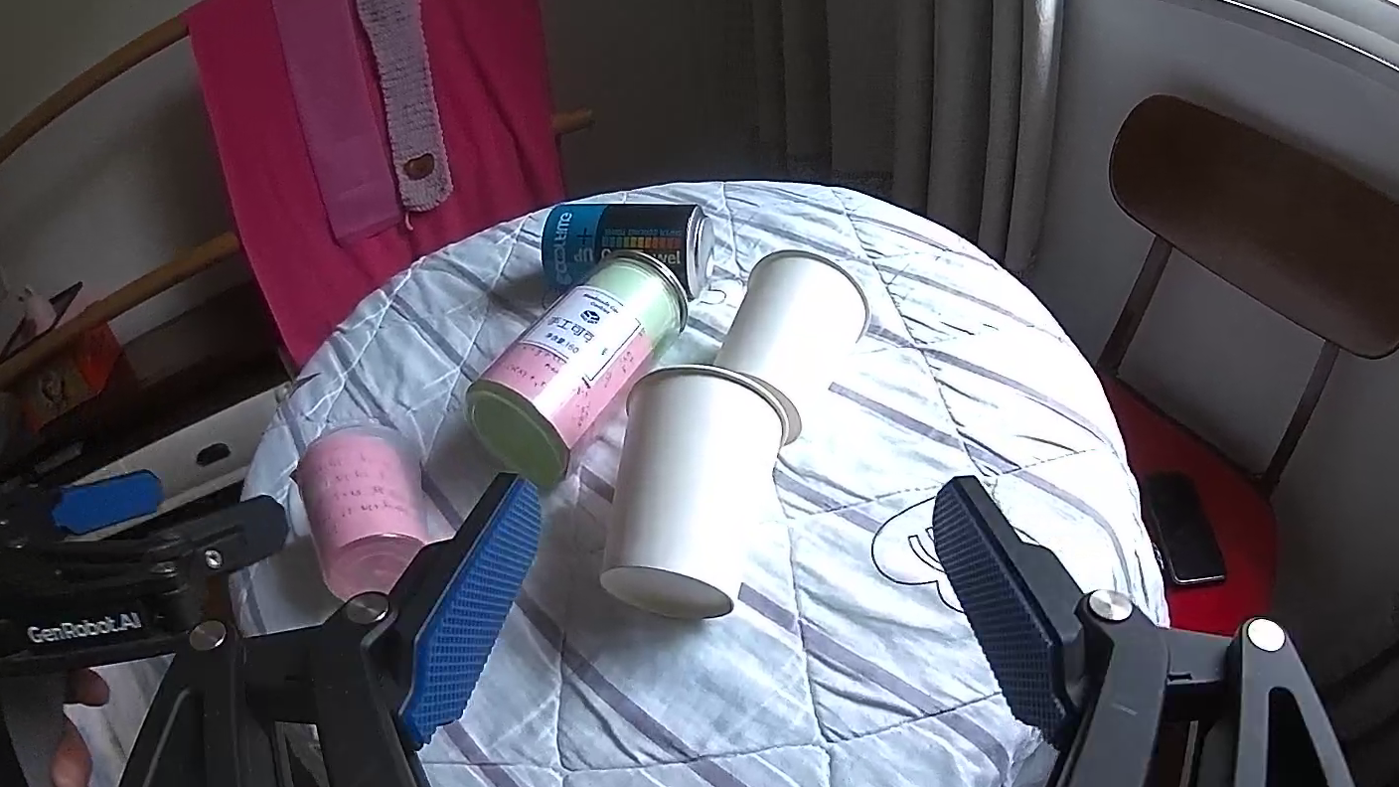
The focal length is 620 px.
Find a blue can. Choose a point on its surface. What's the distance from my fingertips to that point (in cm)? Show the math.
Where the fingertips would meet: at (739, 494), depth ≈ 12.9 cm
Blue can: at (582, 234), depth ≈ 40.8 cm
Forward = object depth − fingertip depth = 40.8 − 12.9 = 27.9 cm
Right of the fingertips ≈ -10.4 cm
Down from the fingertips ≈ -9.9 cm
Total distance = √(forward² + right² + down²) = √(27.9² + (-10.4)² + (-9.9)²) = 31.4 cm
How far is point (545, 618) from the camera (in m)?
0.233
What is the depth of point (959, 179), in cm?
90.8
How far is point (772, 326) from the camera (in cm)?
30.0
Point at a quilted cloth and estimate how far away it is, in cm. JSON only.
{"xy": [808, 758], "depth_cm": 17.8}
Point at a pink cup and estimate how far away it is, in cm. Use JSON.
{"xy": [356, 476], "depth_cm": 23.5}
